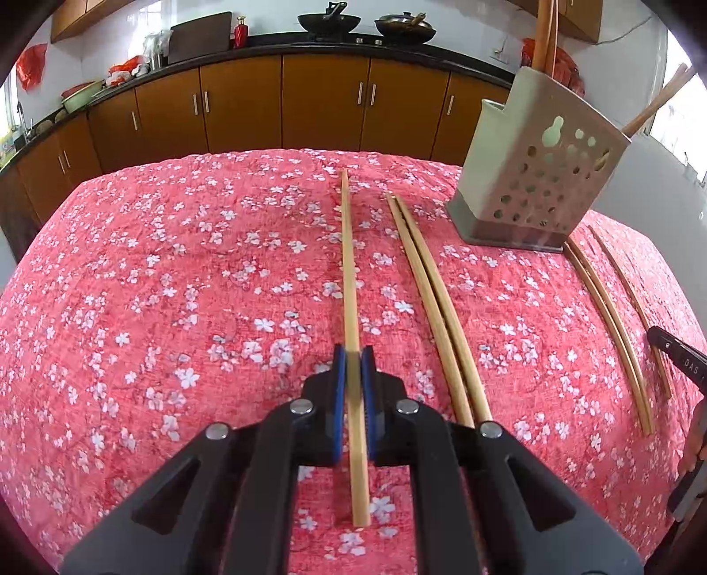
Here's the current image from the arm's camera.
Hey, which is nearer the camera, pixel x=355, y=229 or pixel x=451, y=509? Pixel x=451, y=509.
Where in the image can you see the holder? x=537, y=177
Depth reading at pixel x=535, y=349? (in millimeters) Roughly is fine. About 142 mm.
